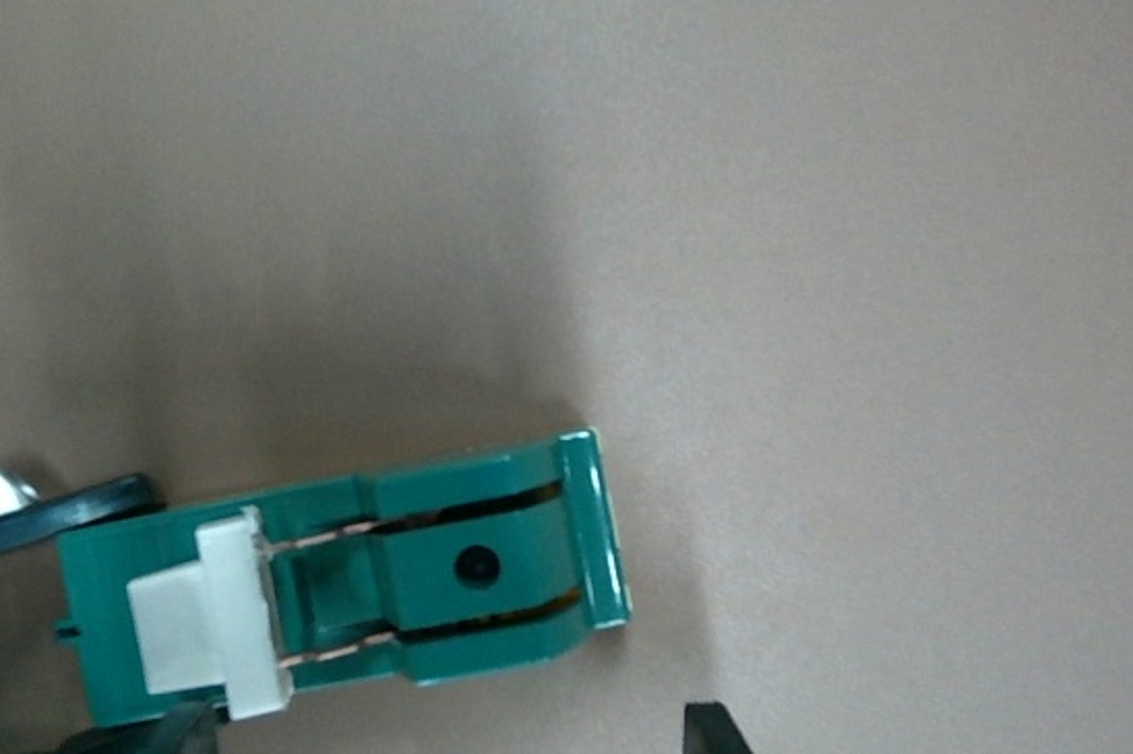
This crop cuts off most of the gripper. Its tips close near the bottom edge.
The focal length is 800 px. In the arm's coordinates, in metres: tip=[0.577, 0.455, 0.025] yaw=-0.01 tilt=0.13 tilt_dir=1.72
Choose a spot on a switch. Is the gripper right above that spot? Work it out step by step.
Switch: at (439, 585)
Going straight down, the gripper lands at: (462, 681)
Error right in the image ≈ 0.000 m
Error up in the image ≈ 0.032 m
Image right, in the arm's axes = (cos(yaw), sin(yaw)) = (cos(-0.01), sin(-0.01)) = (1.000, -0.010)
Image up, in the arm's axes = (-sin(yaw), cos(yaw)) = (0.010, 1.000)
Move = error right × image right + error up × image up = 0.000 × (1.000, -0.010) + 0.032 × (0.010, 1.000) = (0.000, 0.032) m
New position = tip + move = (0.577, 0.455) + (0.000, 0.032) = (0.577, 0.487) m
Length of the move = √(0.000² + 0.032²) = 0.032 m
Lined up (within 0.02 m)? 0.032 ≥ 0.02, so no
